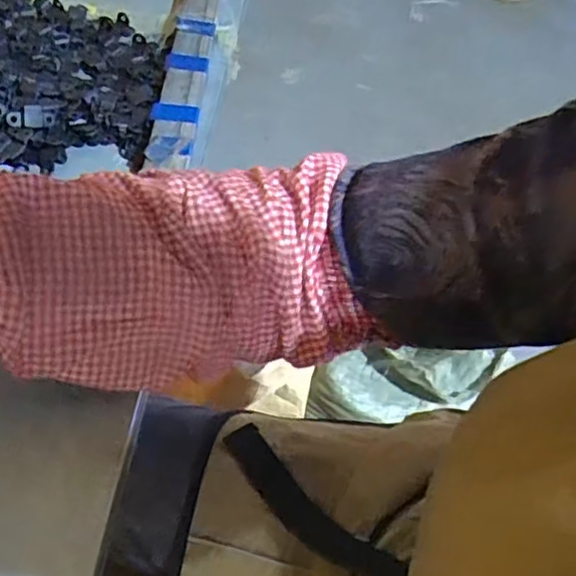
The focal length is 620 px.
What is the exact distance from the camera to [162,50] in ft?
1.583

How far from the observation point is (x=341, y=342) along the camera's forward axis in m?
0.361

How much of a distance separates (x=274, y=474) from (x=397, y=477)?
9.6 cm

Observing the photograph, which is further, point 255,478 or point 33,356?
point 255,478

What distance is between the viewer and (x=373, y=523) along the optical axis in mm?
472

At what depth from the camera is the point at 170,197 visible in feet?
1.031

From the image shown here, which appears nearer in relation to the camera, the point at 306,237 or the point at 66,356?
the point at 66,356

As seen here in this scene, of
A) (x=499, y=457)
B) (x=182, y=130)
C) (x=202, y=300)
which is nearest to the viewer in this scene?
(x=499, y=457)

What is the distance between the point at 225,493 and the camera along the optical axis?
1.668ft

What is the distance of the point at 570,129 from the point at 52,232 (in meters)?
0.227

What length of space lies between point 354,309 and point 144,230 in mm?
121

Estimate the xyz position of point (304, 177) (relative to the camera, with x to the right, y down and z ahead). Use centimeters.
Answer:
(0.8, -6.0, 34.2)

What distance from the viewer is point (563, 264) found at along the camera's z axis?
26.7 cm

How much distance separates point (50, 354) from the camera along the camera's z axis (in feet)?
0.928

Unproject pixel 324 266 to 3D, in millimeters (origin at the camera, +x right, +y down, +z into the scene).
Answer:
(18, -11, 338)

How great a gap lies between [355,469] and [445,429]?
81 millimetres

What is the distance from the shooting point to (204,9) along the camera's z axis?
500mm

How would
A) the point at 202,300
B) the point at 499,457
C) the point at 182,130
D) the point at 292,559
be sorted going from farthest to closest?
the point at 292,559
the point at 182,130
the point at 202,300
the point at 499,457

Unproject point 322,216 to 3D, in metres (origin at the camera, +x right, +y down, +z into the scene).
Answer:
(0.017, -0.038, 0.333)

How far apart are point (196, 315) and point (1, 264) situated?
0.317 ft

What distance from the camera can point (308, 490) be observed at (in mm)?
501

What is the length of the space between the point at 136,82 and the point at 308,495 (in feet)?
1.135

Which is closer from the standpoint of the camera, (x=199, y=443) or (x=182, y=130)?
(x=182, y=130)
